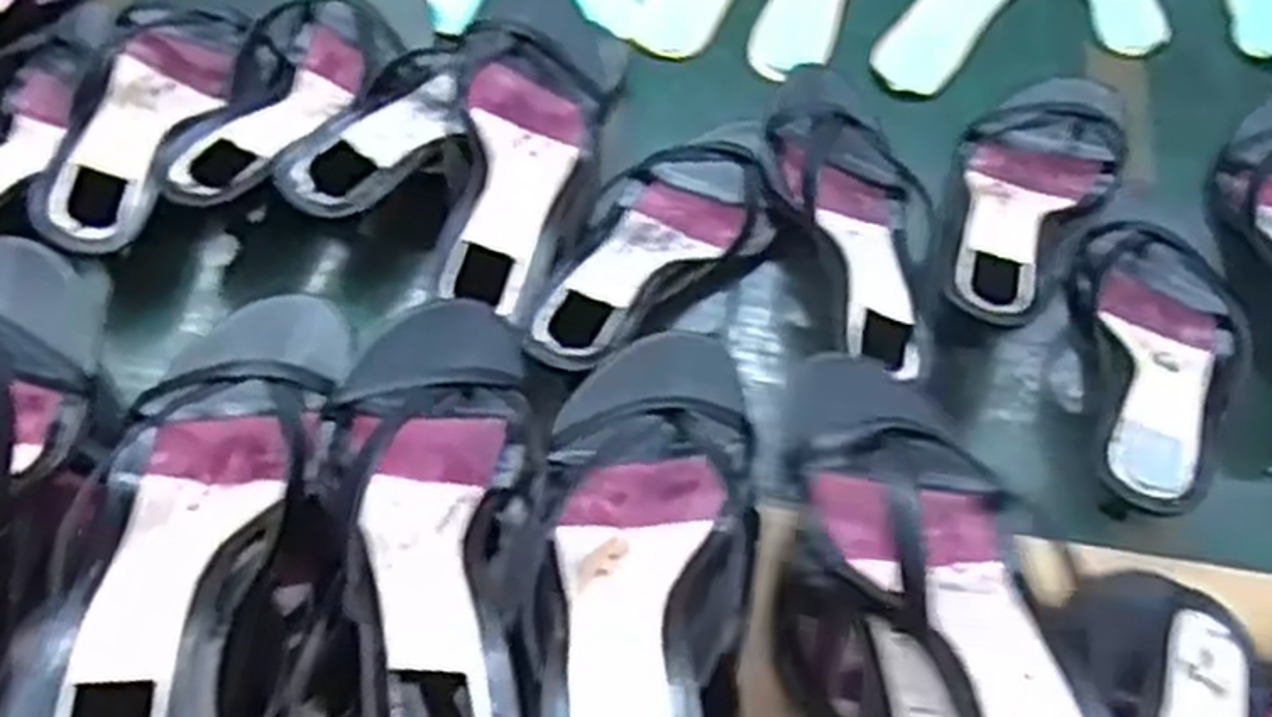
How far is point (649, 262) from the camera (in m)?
0.663
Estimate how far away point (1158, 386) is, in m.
0.632
